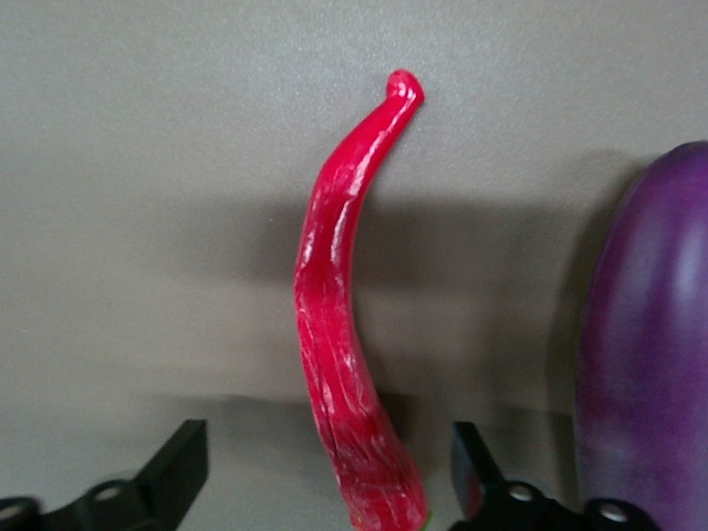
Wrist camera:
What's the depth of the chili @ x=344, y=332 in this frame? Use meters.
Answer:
It's 0.143 m away.
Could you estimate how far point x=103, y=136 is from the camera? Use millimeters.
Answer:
The camera is 141 mm from point x=103, y=136.
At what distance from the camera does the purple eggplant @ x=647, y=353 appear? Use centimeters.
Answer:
About 11.8 cm from the camera.
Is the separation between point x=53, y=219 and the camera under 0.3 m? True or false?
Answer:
true
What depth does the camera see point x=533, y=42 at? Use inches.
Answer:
Roughly 4.9 in.
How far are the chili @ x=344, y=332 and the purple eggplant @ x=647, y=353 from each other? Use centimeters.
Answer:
Approximately 8.9 cm.
